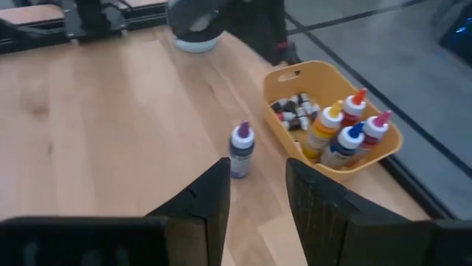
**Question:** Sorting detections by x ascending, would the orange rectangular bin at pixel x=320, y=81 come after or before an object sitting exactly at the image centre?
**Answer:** after

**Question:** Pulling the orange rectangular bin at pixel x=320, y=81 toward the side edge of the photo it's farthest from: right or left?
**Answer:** left

